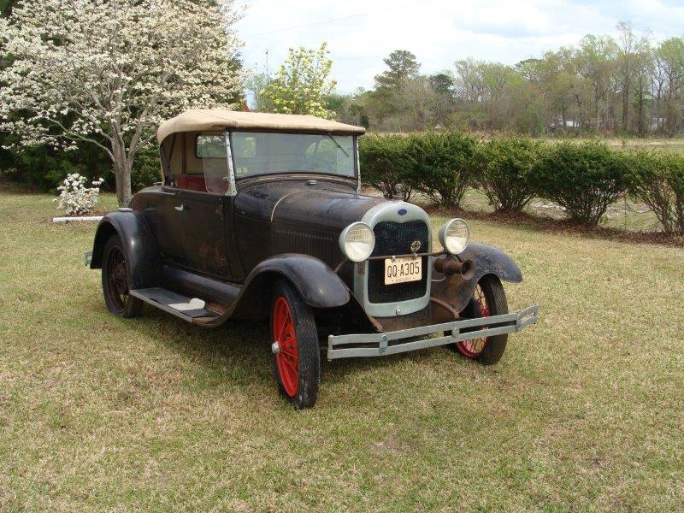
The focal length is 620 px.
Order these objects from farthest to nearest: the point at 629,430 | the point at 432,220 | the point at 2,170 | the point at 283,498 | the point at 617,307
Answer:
the point at 2,170 → the point at 432,220 → the point at 617,307 → the point at 629,430 → the point at 283,498

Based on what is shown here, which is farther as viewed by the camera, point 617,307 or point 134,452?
point 617,307

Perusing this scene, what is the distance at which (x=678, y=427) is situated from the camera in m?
3.55

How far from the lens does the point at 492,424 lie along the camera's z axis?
3.54 metres

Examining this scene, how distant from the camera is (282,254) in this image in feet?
13.3

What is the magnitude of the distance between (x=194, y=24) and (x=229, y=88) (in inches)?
124

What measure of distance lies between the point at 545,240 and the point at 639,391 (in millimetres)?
6168

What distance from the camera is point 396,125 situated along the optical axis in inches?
1870

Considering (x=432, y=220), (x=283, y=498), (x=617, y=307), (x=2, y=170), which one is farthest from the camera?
(x=2, y=170)

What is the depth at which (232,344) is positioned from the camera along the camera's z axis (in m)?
4.91

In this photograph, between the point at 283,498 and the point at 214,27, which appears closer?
the point at 283,498

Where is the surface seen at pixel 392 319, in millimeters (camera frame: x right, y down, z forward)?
(331, 416, 4082)

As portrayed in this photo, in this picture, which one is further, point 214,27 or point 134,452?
point 214,27

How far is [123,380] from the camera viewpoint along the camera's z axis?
416 cm

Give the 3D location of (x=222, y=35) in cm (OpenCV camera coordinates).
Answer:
(-274, -508, 1419)

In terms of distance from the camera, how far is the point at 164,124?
561 cm

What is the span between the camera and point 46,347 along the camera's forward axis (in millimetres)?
4770

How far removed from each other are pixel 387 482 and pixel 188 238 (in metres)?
2.93

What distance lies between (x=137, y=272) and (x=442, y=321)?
2.75 metres

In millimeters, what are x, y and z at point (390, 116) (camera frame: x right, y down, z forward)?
(4175, -12081, 53344)

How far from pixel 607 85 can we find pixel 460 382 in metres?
45.8

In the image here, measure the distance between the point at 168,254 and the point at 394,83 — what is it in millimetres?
56709

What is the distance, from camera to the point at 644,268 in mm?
7773
